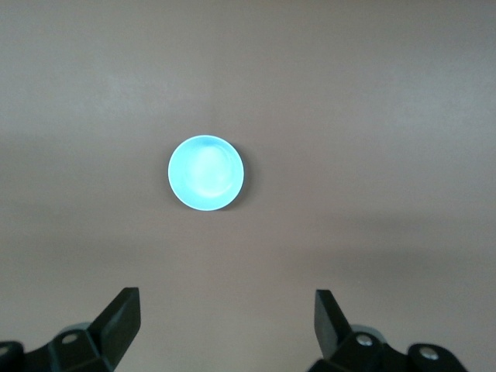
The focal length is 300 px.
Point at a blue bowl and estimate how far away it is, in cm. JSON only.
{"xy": [205, 166], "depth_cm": 51.1}
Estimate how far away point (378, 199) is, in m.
0.514
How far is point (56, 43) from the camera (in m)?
0.498
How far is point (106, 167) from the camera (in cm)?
52.3
